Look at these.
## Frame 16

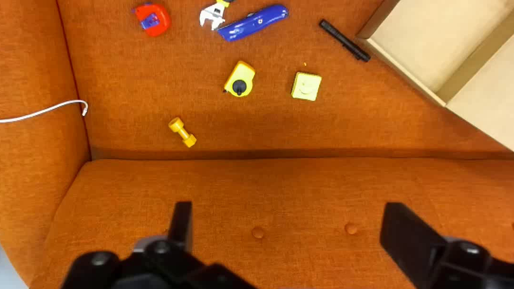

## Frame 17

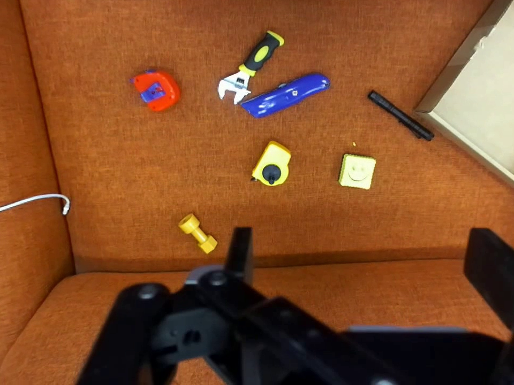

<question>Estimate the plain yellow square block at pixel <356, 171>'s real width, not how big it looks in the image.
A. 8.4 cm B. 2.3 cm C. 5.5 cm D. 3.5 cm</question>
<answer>C.</answer>
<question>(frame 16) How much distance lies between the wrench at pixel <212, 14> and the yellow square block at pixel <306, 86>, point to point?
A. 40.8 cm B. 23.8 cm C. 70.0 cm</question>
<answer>B.</answer>
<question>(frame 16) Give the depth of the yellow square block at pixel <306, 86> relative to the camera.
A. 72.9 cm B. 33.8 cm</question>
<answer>A.</answer>
